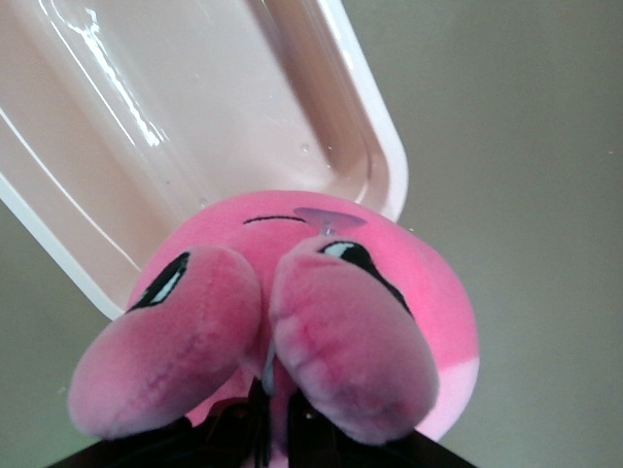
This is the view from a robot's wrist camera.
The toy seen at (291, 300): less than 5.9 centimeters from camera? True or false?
False
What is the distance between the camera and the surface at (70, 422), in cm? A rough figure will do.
It's 49 centimeters away.
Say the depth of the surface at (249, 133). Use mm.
370 millimeters.
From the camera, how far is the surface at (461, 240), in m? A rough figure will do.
Maybe 0.43 meters.
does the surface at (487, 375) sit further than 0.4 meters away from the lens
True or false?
True
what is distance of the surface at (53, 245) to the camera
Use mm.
I'd say 266 millimeters.
